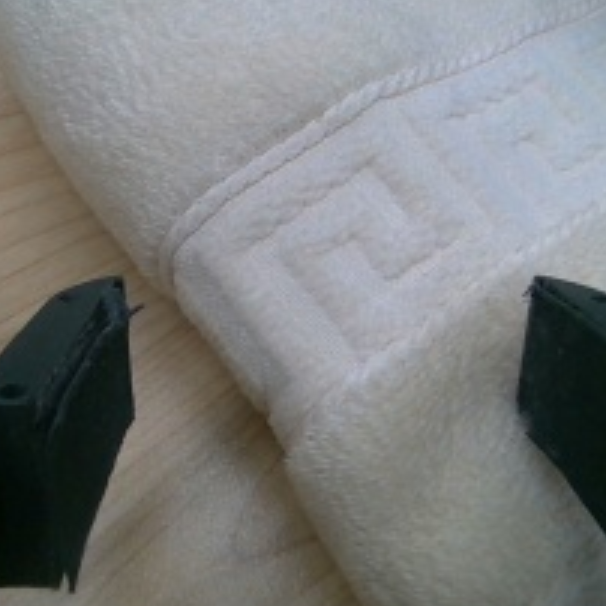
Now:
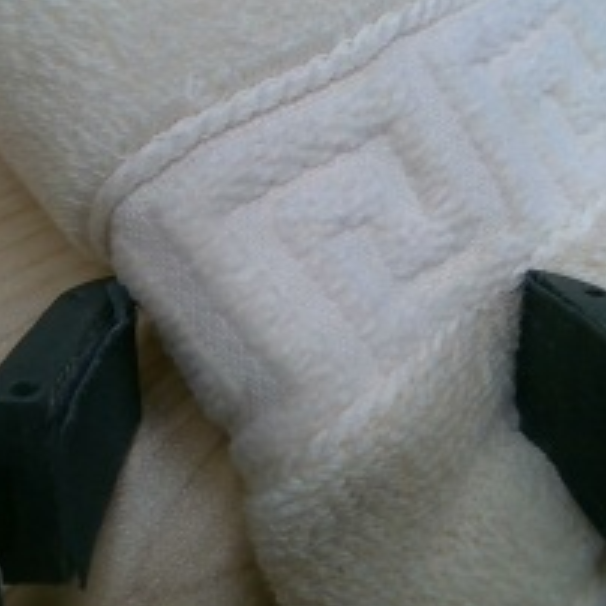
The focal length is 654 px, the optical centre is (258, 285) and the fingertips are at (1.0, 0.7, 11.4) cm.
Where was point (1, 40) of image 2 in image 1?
[94, 146]
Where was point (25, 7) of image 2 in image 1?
[107, 121]
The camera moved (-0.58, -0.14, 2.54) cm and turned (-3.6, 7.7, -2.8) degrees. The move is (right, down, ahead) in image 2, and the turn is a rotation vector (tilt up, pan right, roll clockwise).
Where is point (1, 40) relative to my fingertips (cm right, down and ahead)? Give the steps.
In image 1: (94, 146)
Lens distortion: small
With the camera's turn undone = (94, 146) rotated by (3.6, -7.7, 2.8) degrees = (2, 85)
Parallax in y = 85 − 40 = 45 px
Pixels from centre = 85 − 285 = -200 px
Depth = (focal length × move down − pixels from centre × move ahead) / parallax = (654 × (-0.14) − (-200) × 2.54) / 45 = (-91.56 − (-508)) / 45 = 416.44 / 45 = 9.3 cm
Right of the camera = (x − centre x) × depth / focal length = (1 − 258) × 9.3 / 654 = -3.7 cm
Down from the camera = (y − centre y) × depth / focal length = (40 − 285) × 9.3 / 654 = -3.5 cm
From the fingertips = (right, down, depth) − fingertips = (-3.7, -3.5, 9.3) − (1.0, 0.7, 11.4) = (-4.7, -4.2, -2.1) cm
Would closing now pinch that exact spot? no
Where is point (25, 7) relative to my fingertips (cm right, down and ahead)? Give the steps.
In image 1: (107, 121)
Lens distortion: small
With the camera's turn undone = (107, 121) rotated by (3.6, -7.7, 2.8) degrees = (17, 59)
Parallax in y = 59 − 7 = 52 px
Pixels from centre = 59 − 285 = -226 px
Depth = (focal length × move down − pixels from centre × move ahead) / parallax = (654 × (-0.14) − (-226) × 2.54) / 52 = (-91.56 − (-574.04)) / 52 = 482.48 / 52 = 9.3 cm
Right of the camera = (x − centre x) × depth / focal length = (25 − 258) × 9.3 / 654 = -3.3 cm
Down from the camera = (y − centre y) × depth / focal length = (7 − 285) × 9.3 / 654 = -4.0 cm
From the fingertips = (right, down, depth) − fingertips = (-3.3, -4.0, 9.3) − (1.0, 0.7, 11.4) = (-4.3, -4.7, -2.1) cm
Would closing now pinch that exact spot? no
